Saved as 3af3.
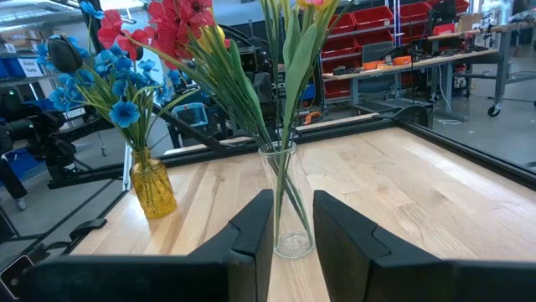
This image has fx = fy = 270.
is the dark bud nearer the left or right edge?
left
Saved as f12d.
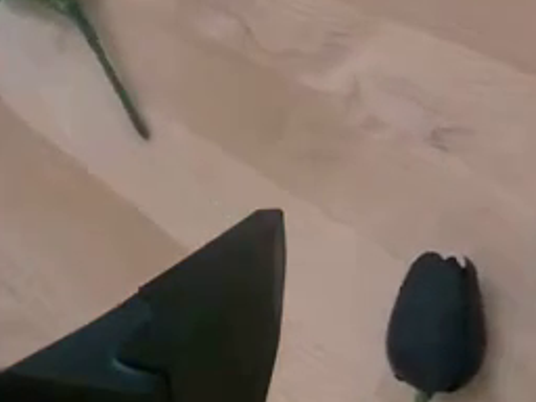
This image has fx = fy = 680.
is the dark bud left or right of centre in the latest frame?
right
